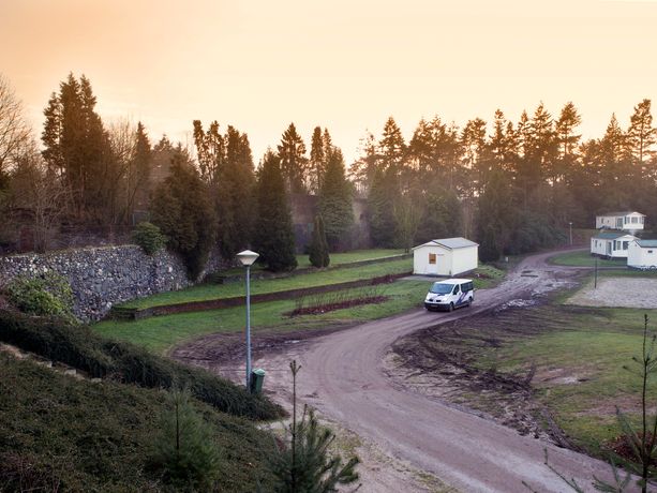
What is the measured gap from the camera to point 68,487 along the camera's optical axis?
5.60m

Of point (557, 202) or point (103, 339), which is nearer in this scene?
point (103, 339)

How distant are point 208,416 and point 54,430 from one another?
10.9ft

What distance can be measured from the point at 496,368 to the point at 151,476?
40.4ft

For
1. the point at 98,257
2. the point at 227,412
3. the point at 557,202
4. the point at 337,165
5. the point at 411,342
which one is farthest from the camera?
the point at 557,202

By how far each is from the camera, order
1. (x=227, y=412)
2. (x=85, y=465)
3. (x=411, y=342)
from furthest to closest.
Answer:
(x=411, y=342)
(x=227, y=412)
(x=85, y=465)

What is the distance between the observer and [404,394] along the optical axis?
13.5 metres

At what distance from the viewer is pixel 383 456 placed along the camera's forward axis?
9.78 metres

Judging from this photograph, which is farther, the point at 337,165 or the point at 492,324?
the point at 337,165

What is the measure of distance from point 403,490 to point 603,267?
45000mm

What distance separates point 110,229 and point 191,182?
6.59 metres

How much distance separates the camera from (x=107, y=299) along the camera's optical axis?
23.0 metres

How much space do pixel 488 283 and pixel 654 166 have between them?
180ft

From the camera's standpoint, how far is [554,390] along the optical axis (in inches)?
524

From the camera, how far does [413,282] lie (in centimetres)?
3394

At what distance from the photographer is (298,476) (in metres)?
4.55

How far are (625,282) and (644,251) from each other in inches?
379

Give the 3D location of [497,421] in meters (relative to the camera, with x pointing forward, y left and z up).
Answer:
(11.47, -4.07, -4.20)

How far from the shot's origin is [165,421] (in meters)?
6.52

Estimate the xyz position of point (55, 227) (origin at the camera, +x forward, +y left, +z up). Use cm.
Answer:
(2204, 1241, 85)

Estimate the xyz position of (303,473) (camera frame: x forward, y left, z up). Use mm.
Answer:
(4560, 233, -2147)

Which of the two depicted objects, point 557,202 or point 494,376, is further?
point 557,202

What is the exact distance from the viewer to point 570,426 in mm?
10978
